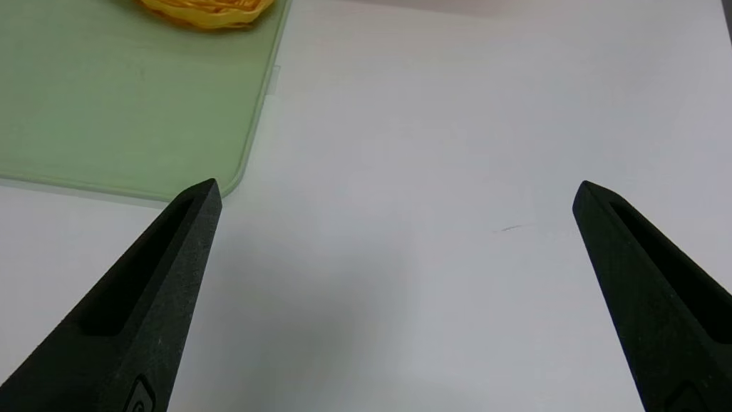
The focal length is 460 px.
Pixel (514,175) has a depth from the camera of 354 millimeters.
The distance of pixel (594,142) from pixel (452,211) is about 134 millimeters.
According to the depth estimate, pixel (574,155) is 364 millimeters from the camera.
